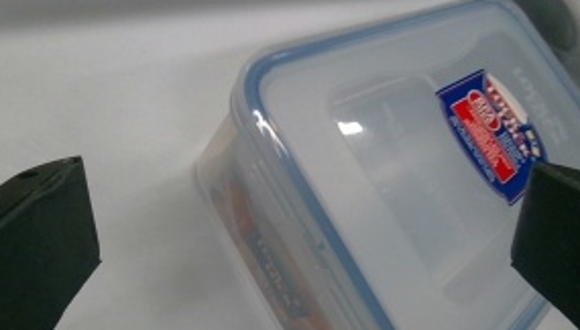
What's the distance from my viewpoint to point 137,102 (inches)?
7.5
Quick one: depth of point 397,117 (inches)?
6.3
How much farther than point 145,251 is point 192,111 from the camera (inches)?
1.5
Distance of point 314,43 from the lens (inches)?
6.0
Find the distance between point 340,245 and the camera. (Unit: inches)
5.0
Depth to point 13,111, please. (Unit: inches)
6.4
